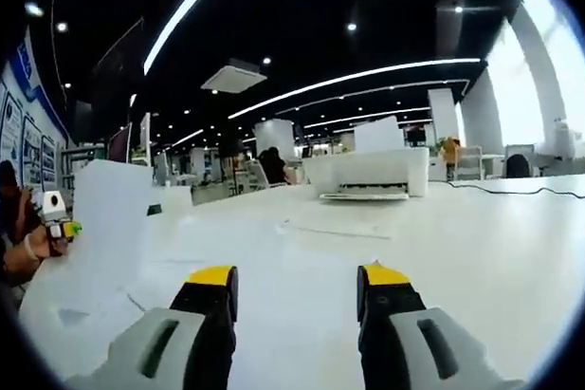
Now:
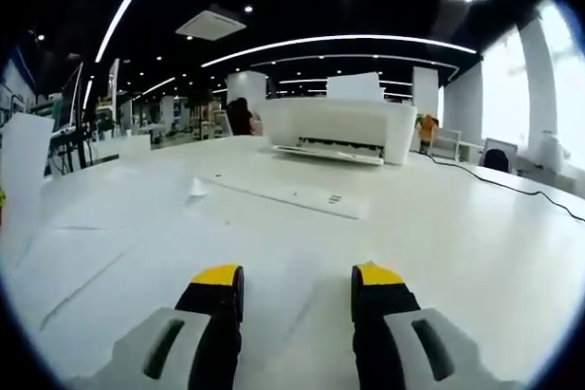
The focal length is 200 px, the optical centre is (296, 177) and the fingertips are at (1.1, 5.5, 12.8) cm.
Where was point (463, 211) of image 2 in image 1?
[478, 225]
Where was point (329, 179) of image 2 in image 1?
[368, 217]
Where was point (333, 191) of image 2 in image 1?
[372, 224]
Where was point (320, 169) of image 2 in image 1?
[360, 209]
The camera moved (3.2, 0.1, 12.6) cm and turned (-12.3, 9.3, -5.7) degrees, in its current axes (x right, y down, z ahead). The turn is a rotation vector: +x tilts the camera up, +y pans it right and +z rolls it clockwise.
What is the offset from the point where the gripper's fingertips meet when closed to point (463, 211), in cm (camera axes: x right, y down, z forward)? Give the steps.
Match in image 1: (478, 225)
Lens distortion: too large to triangulate
Depth: about 19.7 cm
Right of the camera: about 22.5 cm
Down from the camera: about 4.5 cm
From the fingertips = (right, down, depth) - fingertips = (22.5, 4.5, 19.7) - (1.1, 5.5, 12.8) = (21.4, -1.0, 6.9) cm
Is that point where the fingertips would close? no
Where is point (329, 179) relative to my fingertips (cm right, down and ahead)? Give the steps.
Match in image 1: (368, 217)
Lens distortion: small
Without the rotation = (368, 217) rotated by (12.3, -9.3, 5.7) degrees = (330, 178)
Disparity in x = 330 - 329 = 1 px, too small to triangulate
Depth: about 32.1 cm
Right of the camera = (x - centre x) * depth / focal length = (329 - 296) * 32.1 / 200 = 5.3 cm
Down from the camera = (y - centre y) * depth / focal length = (179 - 177) * 32.1 / 200 = 0.3 cm
From the fingertips = (right, down, depth) - fingertips = (5.3, 0.3, 32.1) - (1.1, 5.5, 12.8) = (4.2, -5.2, 19.3) cm
Is that point where the fingertips would close? no
